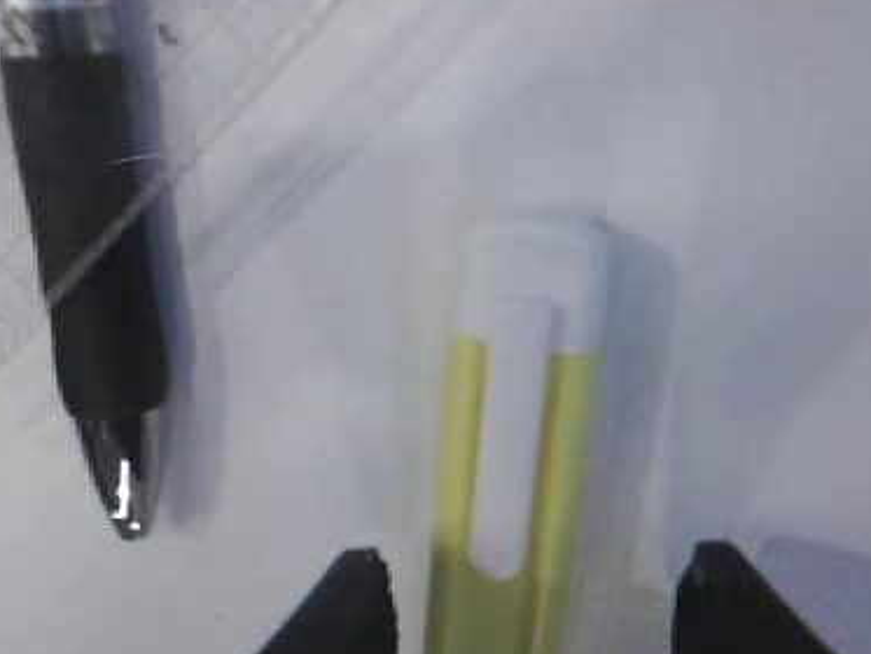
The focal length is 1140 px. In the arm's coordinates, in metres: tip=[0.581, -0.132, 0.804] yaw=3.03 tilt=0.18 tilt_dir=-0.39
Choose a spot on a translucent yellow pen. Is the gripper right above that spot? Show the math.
Translucent yellow pen: pixel (496, 641)
Spot straight below the gripper: (525, 578)
Gap right in the image ≈ -0.003 m
Gap up in the image ≈ -0.007 m
Image right, in the arm's axes = (cos(yaw), sin(yaw)) = (cos(3.03), sin(3.03)) = (-0.994, 0.111)
Image up, in the arm's axes = (-sin(yaw), cos(yaw)) = (-0.111, -0.994)
Move = gap right * image right + gap up * image up = -0.003 * (-0.994, 0.111) + (-0.007) * (-0.111, -0.994) = (0.004, 0.007) m
New position = tip + move = (0.581, -0.132) + (0.004, 0.007) = (0.585, -0.125) m
Distance to move = sqrt(0.004^2 + 0.007^2) = 0.008 m
Lined up (within 0.02 m)? 0.008 < 0.02, so yes
